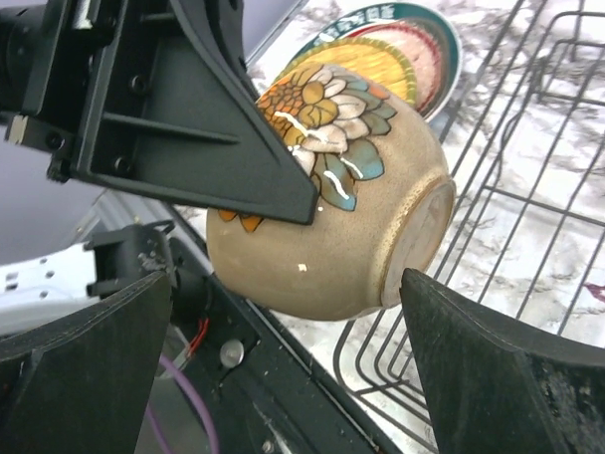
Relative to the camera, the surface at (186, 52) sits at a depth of 14.1 cm.
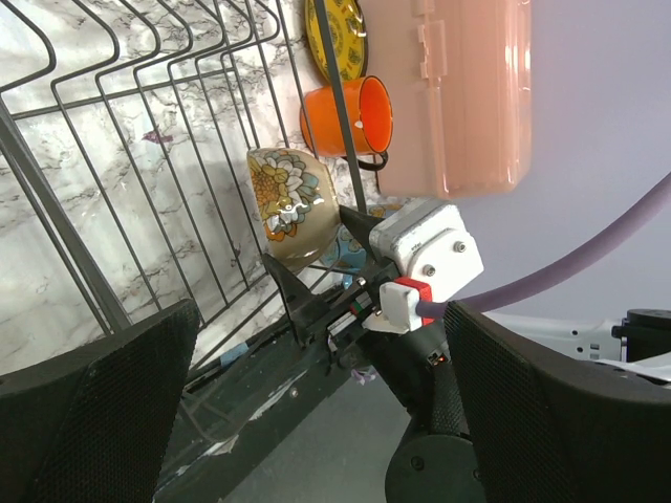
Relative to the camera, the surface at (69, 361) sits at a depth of 9.0 cm.
